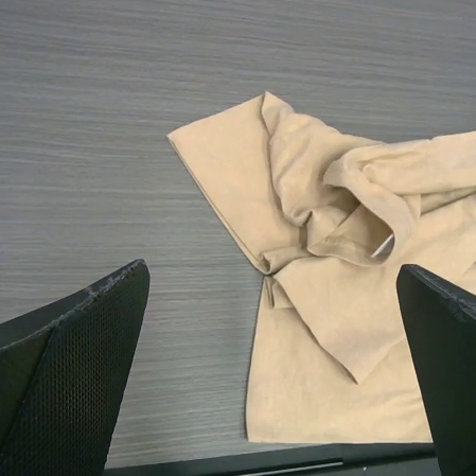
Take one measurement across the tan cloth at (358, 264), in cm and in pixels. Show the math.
Actual size ≈ 28.1 cm
Endpoints: (340, 441), (372, 141)
Size in the image = sqrt((372 - 340)^2 + (441 - 141)^2) = 302 px
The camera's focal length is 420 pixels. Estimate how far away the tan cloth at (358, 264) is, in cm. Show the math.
Distance = focal length * actual size / size in the image = 420 * 28.1 / 302 = 39.1 cm
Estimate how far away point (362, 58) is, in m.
0.496
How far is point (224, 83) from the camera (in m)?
0.445
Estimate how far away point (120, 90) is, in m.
0.416
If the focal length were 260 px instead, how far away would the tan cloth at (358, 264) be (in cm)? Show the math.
Distance = focal length * actual size / size in the image = 260 * 28.1 / 302 = 24.2 cm
